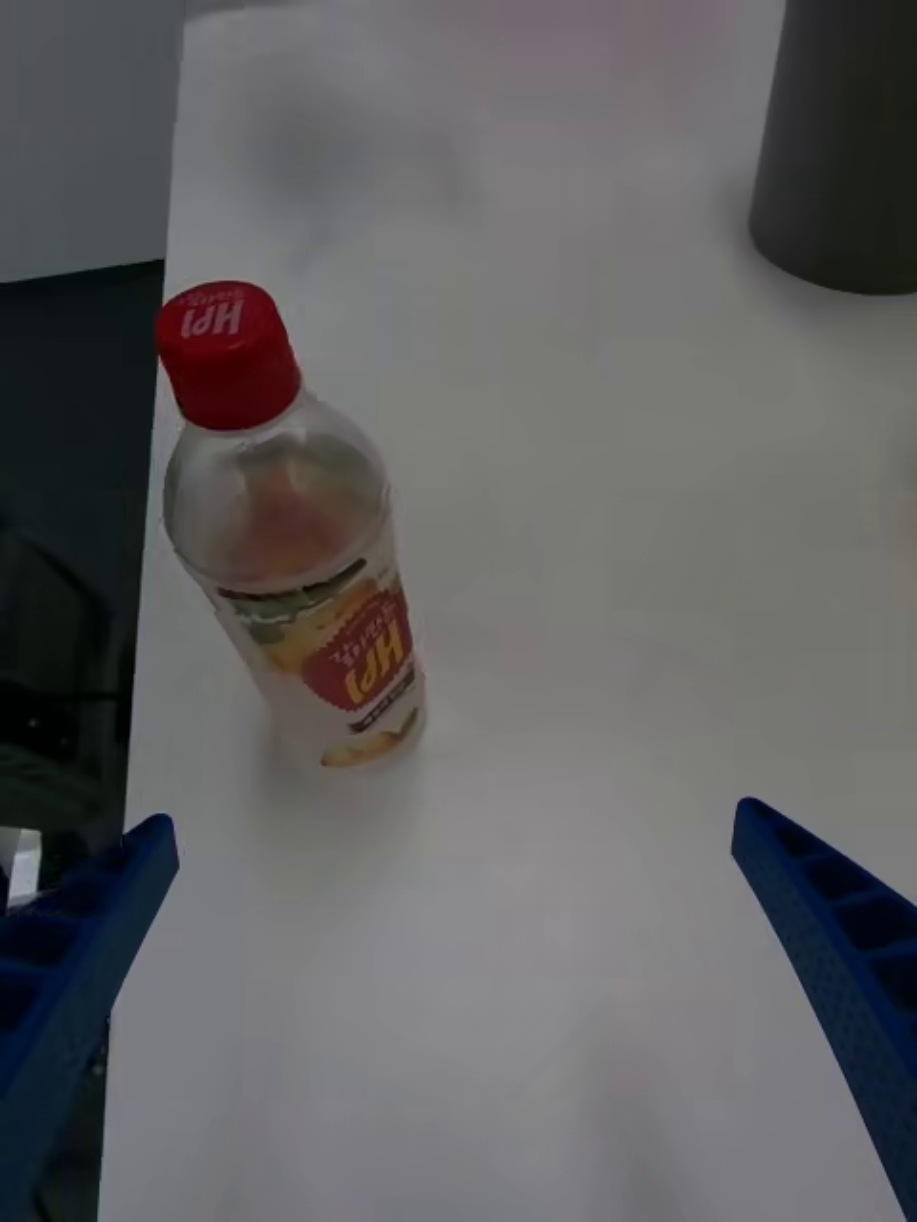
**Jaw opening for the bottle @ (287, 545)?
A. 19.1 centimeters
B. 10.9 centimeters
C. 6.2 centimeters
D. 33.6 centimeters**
C

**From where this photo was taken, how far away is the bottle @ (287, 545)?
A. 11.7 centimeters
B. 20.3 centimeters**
B

